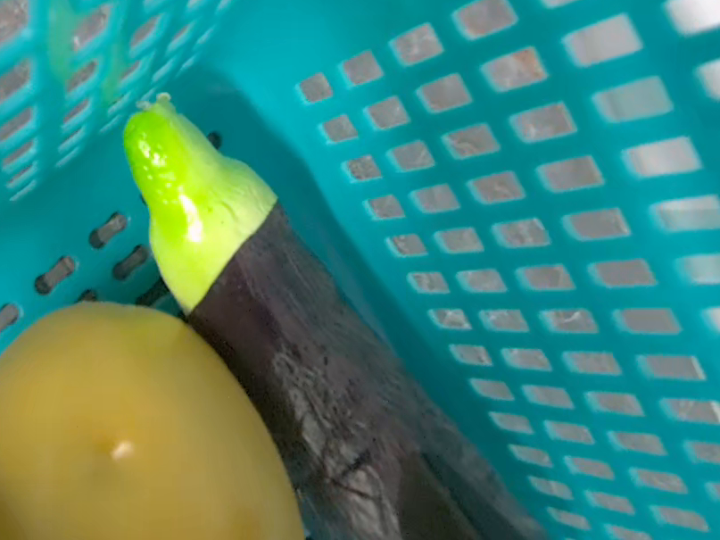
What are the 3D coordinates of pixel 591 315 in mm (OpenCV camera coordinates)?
(43, 7, 144)

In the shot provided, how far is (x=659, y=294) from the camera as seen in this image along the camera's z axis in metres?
0.134

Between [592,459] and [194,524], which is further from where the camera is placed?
[592,459]

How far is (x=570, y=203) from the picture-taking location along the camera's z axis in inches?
5.06

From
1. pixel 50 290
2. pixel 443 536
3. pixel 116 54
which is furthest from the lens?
pixel 50 290

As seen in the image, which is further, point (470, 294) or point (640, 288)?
point (470, 294)

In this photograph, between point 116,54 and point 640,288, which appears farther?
point 640,288

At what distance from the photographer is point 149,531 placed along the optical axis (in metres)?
0.086

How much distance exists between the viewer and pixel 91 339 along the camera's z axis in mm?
92

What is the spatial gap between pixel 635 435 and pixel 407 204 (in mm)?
65

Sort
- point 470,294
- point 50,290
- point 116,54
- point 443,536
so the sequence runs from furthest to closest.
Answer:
point 470,294 → point 50,290 → point 443,536 → point 116,54

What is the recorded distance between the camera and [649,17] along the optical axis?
0.101 m

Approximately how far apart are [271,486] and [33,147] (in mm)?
63

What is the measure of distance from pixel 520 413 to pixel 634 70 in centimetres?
9.2

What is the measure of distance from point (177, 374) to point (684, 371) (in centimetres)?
9.8

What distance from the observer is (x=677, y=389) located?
147 mm

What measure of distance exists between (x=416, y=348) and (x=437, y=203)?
4.7 centimetres

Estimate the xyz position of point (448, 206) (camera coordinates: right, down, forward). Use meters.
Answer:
(0.017, -0.014, 0.142)

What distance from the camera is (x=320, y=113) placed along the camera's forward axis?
14.0cm

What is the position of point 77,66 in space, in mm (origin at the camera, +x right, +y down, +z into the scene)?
(-32, -22, 62)

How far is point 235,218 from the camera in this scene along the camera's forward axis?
0.114 meters

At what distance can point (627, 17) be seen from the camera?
0.334ft

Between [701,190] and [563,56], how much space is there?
0.095 feet
